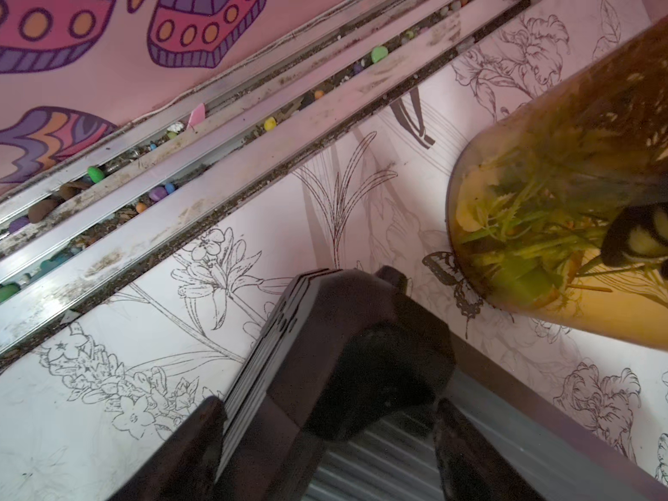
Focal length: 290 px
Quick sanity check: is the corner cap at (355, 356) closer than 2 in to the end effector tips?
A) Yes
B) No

A

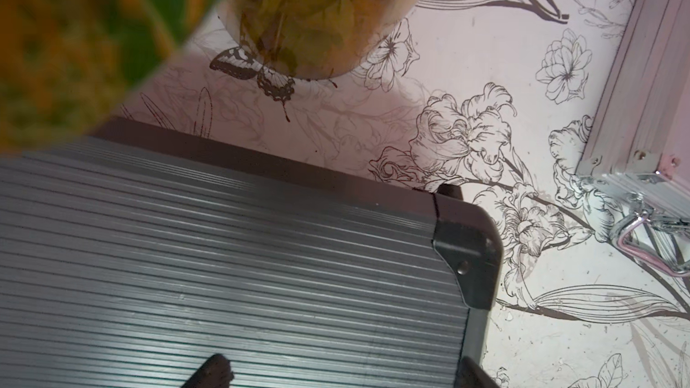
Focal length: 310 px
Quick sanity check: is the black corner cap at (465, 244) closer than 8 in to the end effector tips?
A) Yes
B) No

A

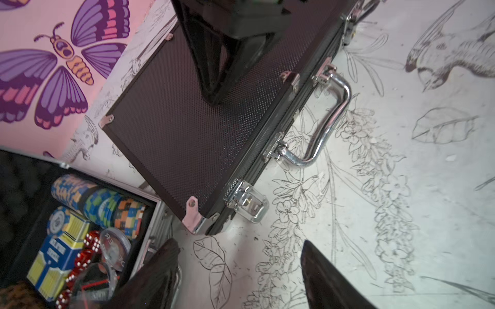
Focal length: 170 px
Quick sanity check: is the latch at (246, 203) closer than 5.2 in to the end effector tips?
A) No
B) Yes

B

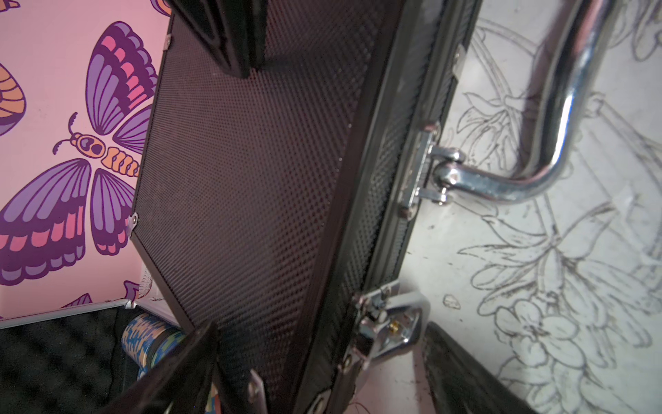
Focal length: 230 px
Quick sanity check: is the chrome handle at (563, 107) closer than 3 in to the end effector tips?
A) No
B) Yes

A

